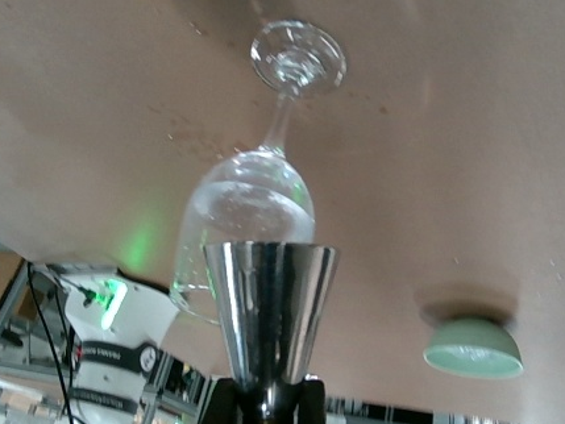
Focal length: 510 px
camera-to-metal cup at x=270, y=308 distance - 5 inches
sensor-to-surface at x=406, y=50 distance - 14 inches
the surface at x=25, y=49-the surface at x=116, y=179 closer to camera - the surface at x=25, y=49
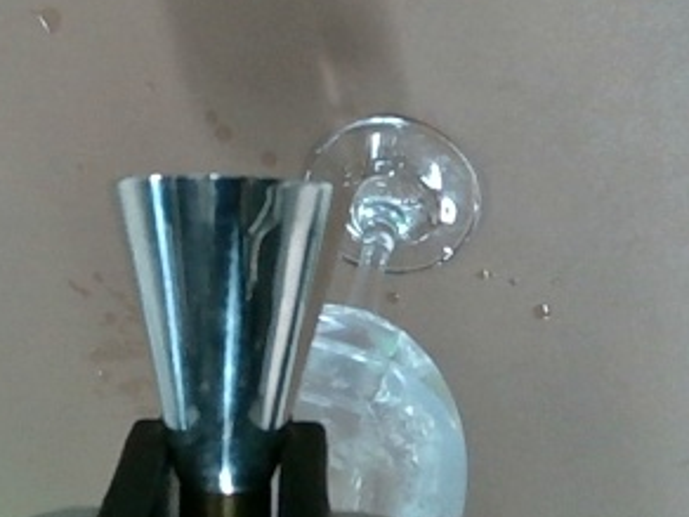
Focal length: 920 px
camera-to-steel jigger at x=222, y=310 distance - 6 inches
sensor-to-surface at x=477, y=79 distance - 13 inches
the surface at x=107, y=128-the surface at x=340, y=326 closer to camera - the surface at x=340, y=326
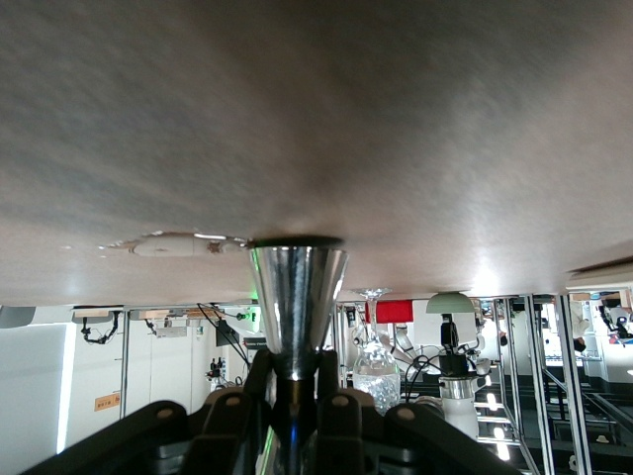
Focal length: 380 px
camera-to-small silver metal cup at x=297, y=292 distance - 5 inches
sensor-to-surface at x=113, y=248 distance - 6 inches
the surface at x=305, y=208-the surface at x=434, y=238 closer to camera - the surface at x=305, y=208
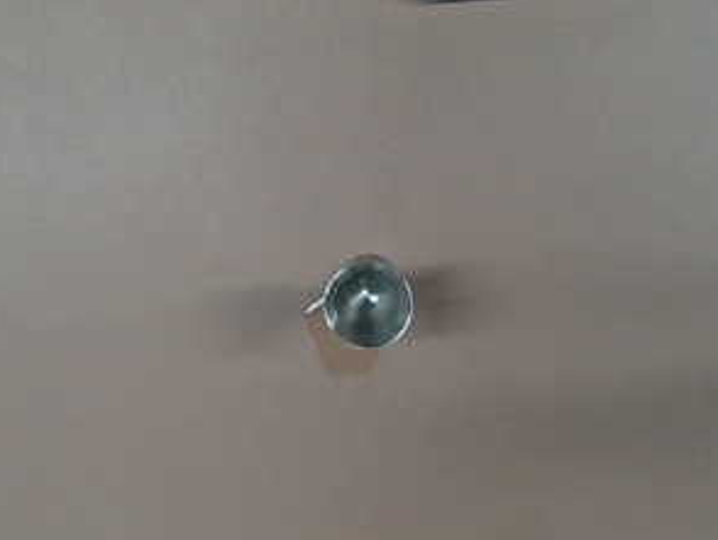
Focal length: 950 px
camera-to-surface at x=155, y=360 distance - 25 inches
sensor-to-surface at x=306, y=328 distance - 25 inches
the small steel measuring cup at x=367, y=304-the surface at x=587, y=167 closer to camera - the small steel measuring cup at x=367, y=304
